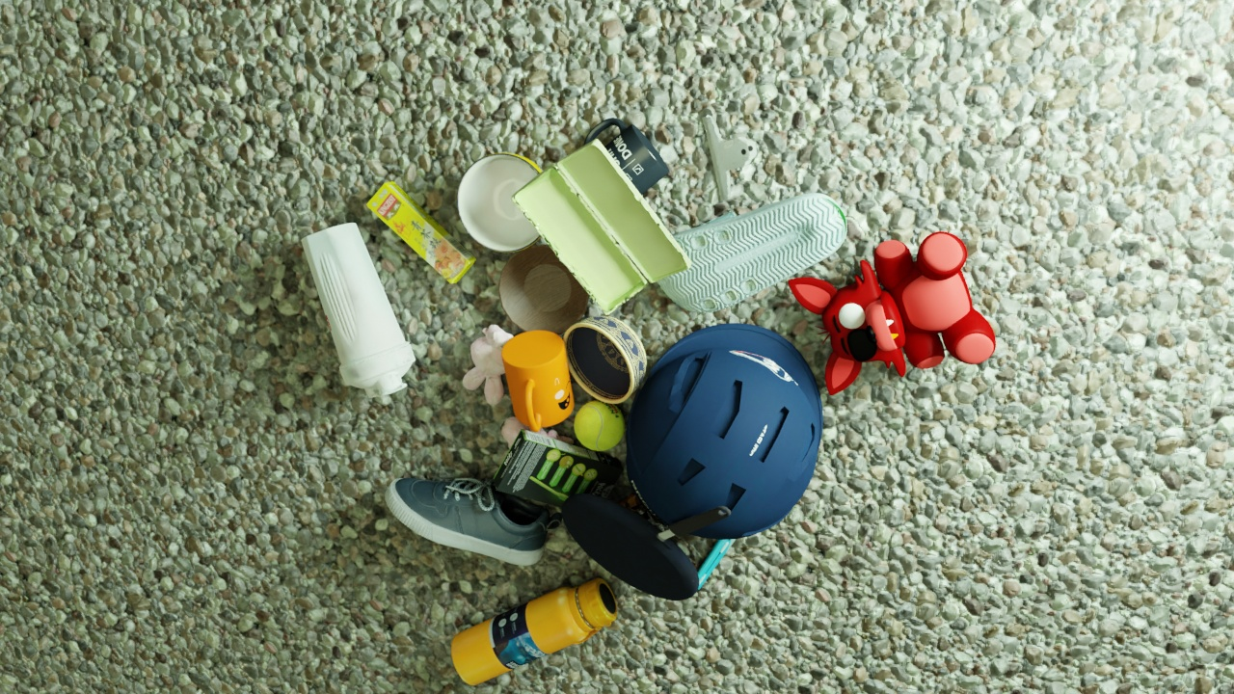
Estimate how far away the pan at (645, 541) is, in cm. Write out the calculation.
Edge pixels: (567, 528), (730, 543)
Physical span across the line of sight ≈ 19.3 cm
Apparent span = √((730 − 567)² + (543 − 528)²) = 164 px
Focal length ≈ 880 px
Distance = focal length × physical span ÷ apparent span = 880 × 19.3 ÷ 164 = 103.6 cm
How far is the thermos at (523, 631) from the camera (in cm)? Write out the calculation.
Edge pixels: (453, 662), (615, 597)
Physical span across the line of sight ≈ 24.2 cm
Apparent span = √((615 − 453)² + (662 − 597)²) = 175 px
Distance = focal length × physical span ÷ apparent span = 880 × 24.2 ÷ 175 = 121.7 cm
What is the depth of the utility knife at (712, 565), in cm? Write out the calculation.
Edge pixels: (729, 539), (698, 586)
Physical span across the line of sight ≈ 7.6 cm
Apparent span = √((729 − 698)² + (586 − 539)²) = 56 px
Distance = focal length × physical span ÷ apparent span = 880 × 7.6 ÷ 56 = 119.4 cm
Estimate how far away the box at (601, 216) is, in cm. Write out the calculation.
Edge pixels: (550, 166), (642, 289)
Physical span across the line of sight ≈ 17.8 cm
Apparent span = √((642 − 550)² + (289 − 166)²) = 154 px
Distance = focal length × physical span ÷ apparent span = 880 × 17.8 ÷ 154 = 101.7 cm
